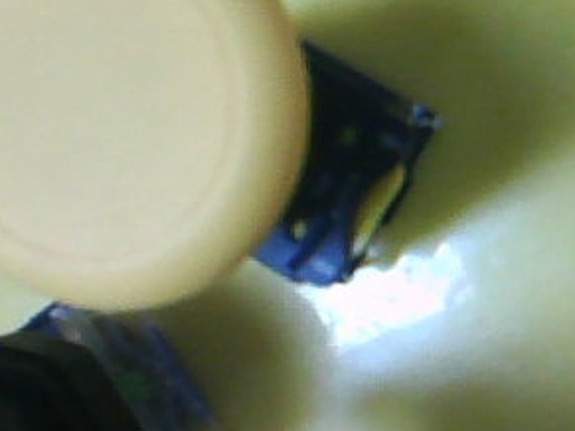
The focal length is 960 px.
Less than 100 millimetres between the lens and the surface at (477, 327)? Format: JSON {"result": false}
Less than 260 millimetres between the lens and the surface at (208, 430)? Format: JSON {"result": true}
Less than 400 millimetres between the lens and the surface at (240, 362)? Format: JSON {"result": true}
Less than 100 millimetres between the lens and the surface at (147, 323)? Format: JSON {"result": false}
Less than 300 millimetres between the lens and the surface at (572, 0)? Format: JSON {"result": true}
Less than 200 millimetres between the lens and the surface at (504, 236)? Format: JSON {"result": true}
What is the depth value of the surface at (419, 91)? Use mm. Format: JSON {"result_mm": 165}
